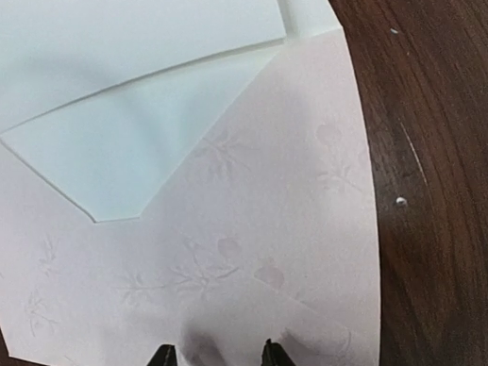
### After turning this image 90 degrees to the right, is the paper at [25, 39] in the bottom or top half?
top

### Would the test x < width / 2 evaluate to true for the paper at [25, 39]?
yes

